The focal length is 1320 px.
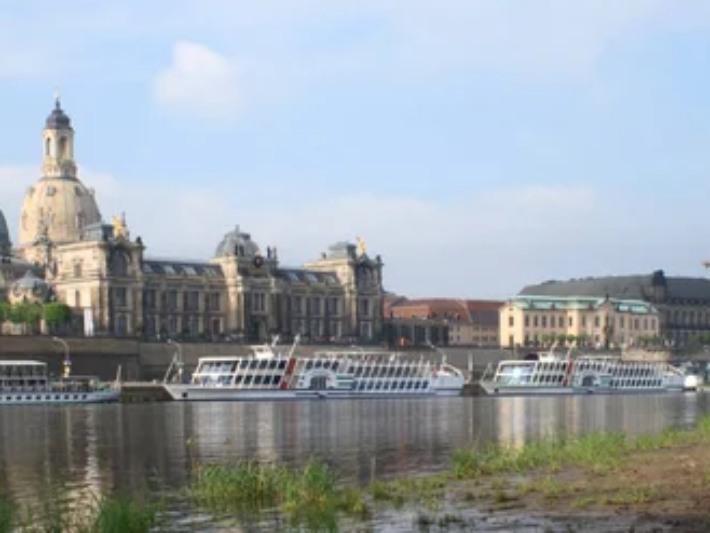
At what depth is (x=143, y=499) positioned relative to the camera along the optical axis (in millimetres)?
28639

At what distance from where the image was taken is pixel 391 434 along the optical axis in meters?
54.7

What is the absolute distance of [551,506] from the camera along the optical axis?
2405cm

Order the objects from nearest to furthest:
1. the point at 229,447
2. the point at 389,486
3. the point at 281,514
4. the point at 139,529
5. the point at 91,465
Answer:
1. the point at 139,529
2. the point at 281,514
3. the point at 389,486
4. the point at 91,465
5. the point at 229,447

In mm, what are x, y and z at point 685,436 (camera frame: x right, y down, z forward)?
(10008, 5171, 39623)

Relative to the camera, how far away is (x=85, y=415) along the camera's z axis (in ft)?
247

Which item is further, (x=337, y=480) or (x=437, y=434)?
(x=437, y=434)

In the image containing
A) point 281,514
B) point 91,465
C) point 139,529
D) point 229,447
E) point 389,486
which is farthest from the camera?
point 229,447

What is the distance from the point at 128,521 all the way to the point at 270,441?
3062 centimetres

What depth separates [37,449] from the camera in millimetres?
45760

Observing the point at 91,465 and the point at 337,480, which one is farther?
the point at 91,465

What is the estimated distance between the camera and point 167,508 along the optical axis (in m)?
26.8

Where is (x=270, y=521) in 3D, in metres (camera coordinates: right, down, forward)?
(-1.52, 4.62, 23.82)

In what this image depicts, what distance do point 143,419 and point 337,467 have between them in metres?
33.9

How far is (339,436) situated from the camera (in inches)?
2110

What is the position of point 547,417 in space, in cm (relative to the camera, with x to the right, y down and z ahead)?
(1044, 822, 7126)

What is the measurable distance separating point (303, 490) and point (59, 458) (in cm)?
1789

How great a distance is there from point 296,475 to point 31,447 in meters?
19.0

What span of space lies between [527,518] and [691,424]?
39.9 m

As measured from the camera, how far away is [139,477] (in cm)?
3442

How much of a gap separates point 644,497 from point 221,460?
18878mm

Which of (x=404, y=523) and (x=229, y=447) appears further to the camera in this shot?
(x=229, y=447)

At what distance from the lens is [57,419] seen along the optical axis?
2744 inches
